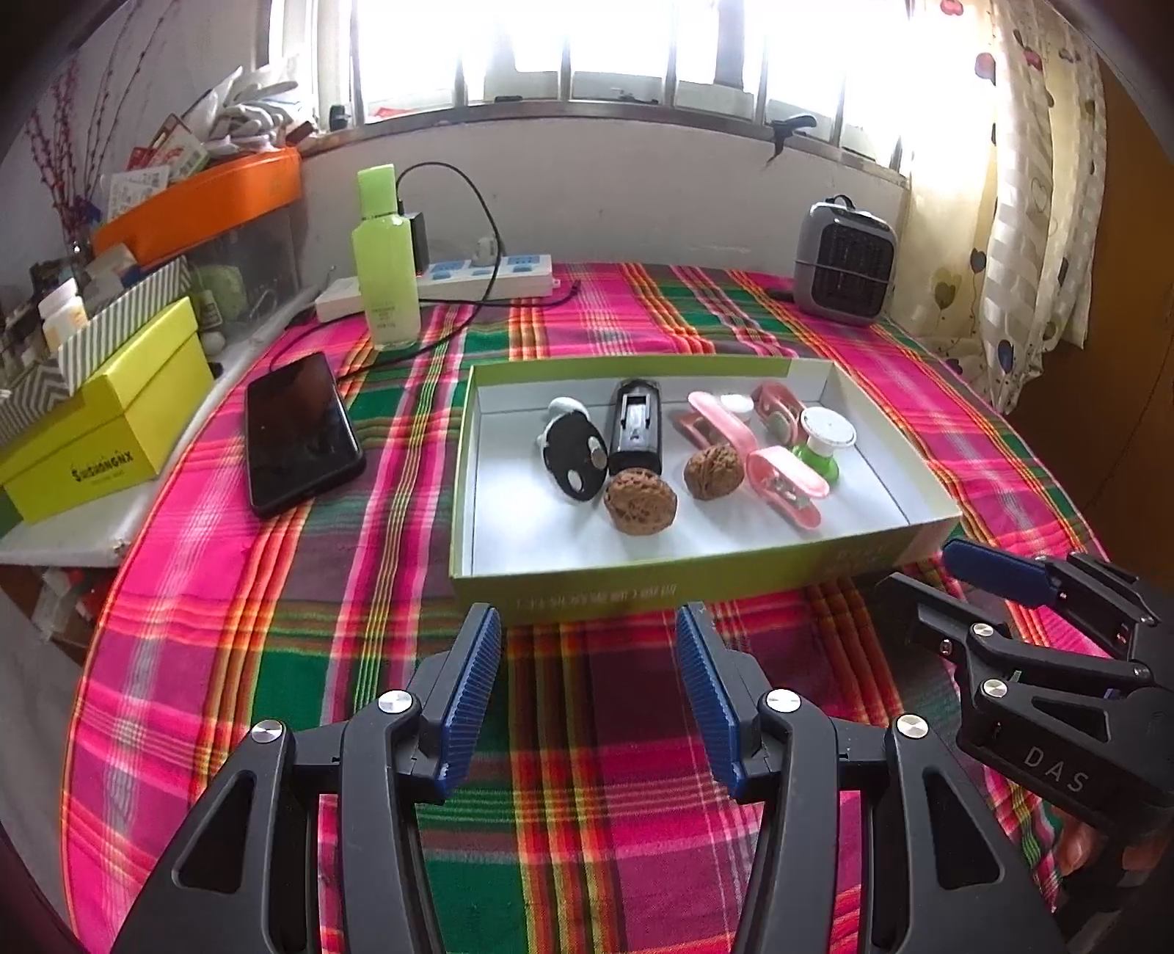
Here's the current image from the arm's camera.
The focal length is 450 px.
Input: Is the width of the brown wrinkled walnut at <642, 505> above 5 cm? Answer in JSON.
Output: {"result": false}
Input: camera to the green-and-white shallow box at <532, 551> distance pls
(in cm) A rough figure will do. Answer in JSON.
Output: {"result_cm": 20}
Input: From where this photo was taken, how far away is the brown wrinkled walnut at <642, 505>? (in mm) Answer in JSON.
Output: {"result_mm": 187}
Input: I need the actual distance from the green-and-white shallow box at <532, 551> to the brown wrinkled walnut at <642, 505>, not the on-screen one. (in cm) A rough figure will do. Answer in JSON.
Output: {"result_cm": 5}
